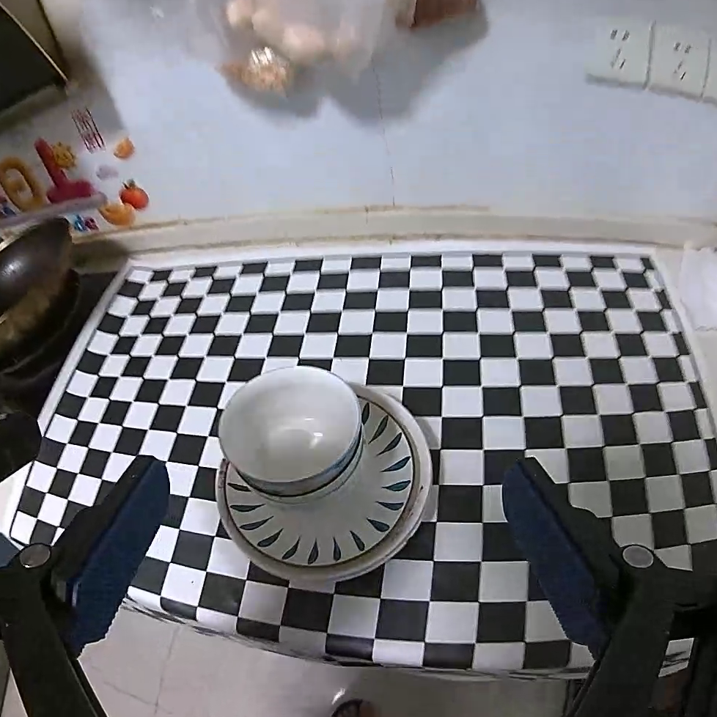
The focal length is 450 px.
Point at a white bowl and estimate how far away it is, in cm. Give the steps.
Location: (290, 429)
Edge pixels: (220, 443), (360, 423)
Size in pixels = sqrt((360 - 220)**2 + (443 - 423)**2) = 141 px
True size ~ 10.2 cm
Distance from the camera = focal length * true size / size in pixels = 450 * 10.2 / 141 = 32.6 cm
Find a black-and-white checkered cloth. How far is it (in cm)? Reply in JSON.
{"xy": [563, 359], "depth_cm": 47.3}
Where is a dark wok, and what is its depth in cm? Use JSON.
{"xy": [17, 310], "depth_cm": 52.6}
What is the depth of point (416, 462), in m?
0.377
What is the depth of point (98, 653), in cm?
100.0
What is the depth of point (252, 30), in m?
0.465
